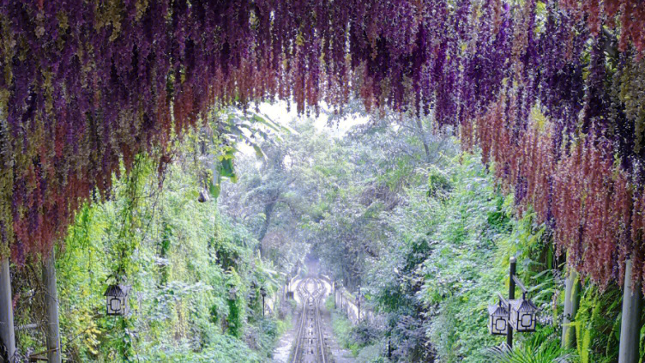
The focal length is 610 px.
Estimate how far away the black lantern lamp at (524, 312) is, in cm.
542.6
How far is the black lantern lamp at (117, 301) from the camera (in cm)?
665.6
